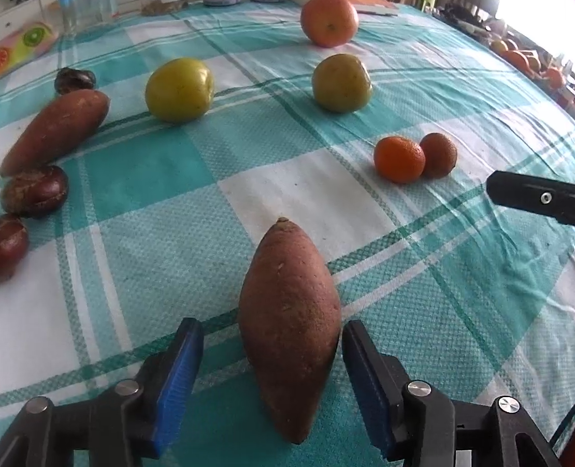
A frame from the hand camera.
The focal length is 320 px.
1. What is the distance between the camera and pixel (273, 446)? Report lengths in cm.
10.5 cm
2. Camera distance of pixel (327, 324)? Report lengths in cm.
10.8 cm
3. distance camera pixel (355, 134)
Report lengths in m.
0.226 m
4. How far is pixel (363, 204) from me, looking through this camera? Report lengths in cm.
18.3 cm
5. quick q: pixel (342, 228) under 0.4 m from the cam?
Yes
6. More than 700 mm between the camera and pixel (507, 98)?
No
